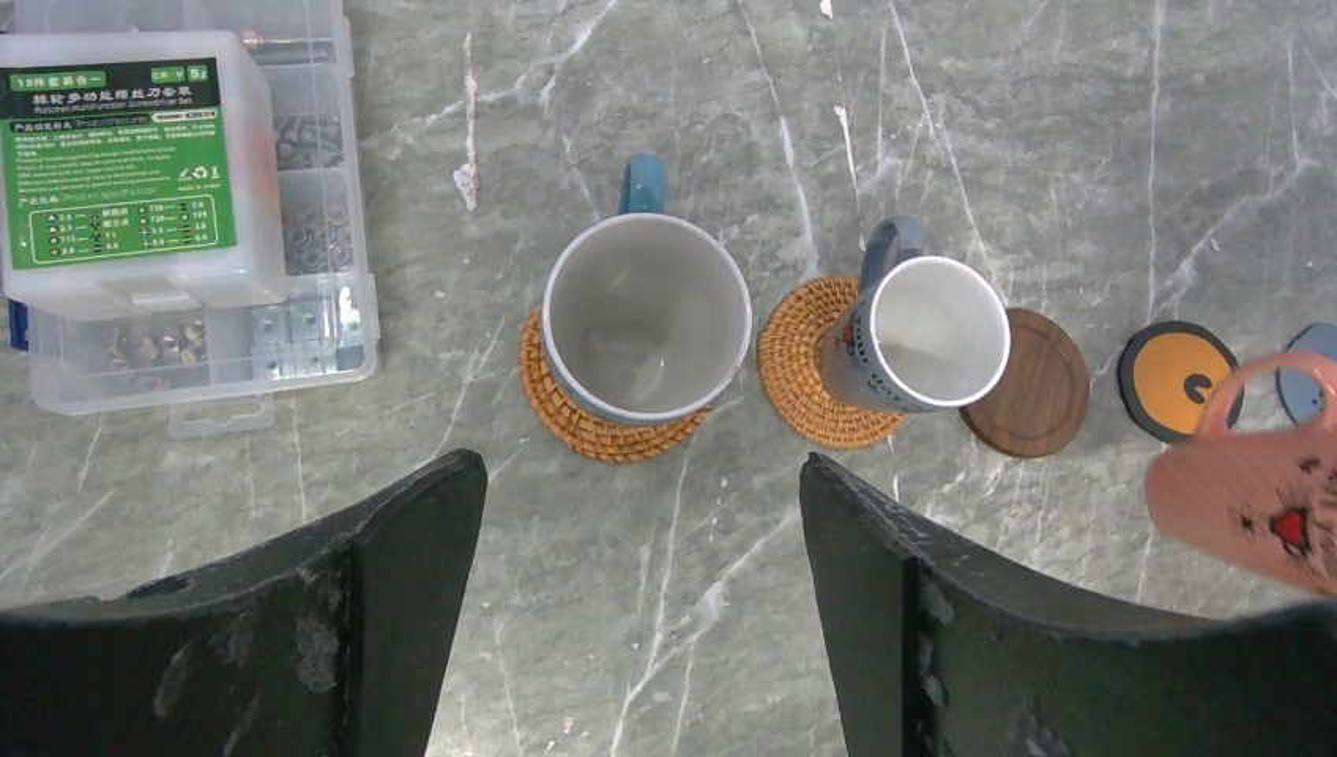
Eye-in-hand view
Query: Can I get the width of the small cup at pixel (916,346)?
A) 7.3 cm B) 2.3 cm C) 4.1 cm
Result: A
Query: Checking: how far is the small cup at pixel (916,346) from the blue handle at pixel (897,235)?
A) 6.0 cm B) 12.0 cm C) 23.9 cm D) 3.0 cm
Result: A
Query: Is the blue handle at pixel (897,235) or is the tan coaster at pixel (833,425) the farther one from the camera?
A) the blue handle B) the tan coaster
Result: B
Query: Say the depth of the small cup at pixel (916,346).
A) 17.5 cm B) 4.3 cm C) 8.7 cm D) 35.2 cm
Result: D
